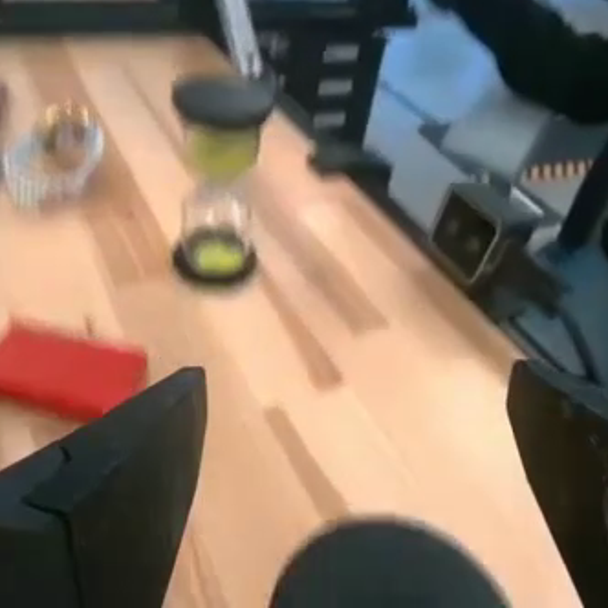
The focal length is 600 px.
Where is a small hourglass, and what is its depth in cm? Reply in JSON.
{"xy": [224, 103], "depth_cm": 26.4}
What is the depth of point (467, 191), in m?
0.325
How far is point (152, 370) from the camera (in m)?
0.268
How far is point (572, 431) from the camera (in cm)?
8.6
